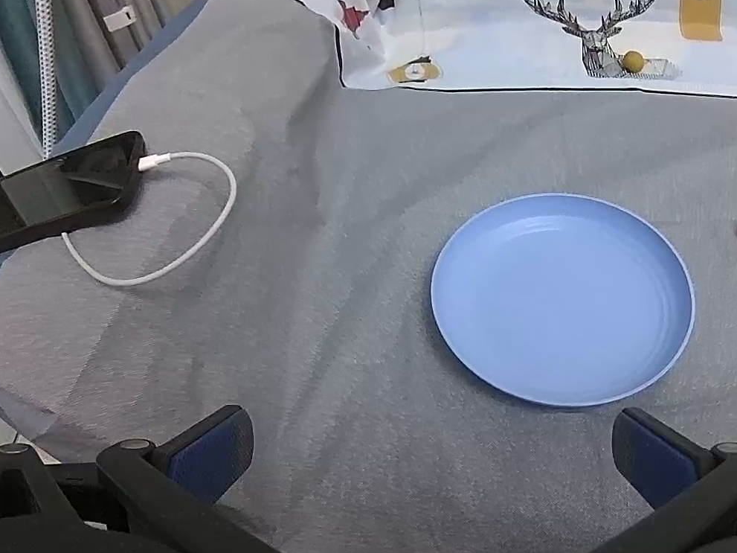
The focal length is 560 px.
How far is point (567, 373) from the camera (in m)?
0.372
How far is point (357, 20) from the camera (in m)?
0.609
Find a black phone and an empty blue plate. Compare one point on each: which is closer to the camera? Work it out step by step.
Black phone: pixel (51, 205), depth ≈ 29.0 cm
Empty blue plate: pixel (562, 301), depth ≈ 41.1 cm
Compare the depths: 29.0 < 41.1
Answer: black phone
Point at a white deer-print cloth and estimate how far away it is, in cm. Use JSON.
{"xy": [675, 18], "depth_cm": 63.1}
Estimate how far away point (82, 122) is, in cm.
37.3
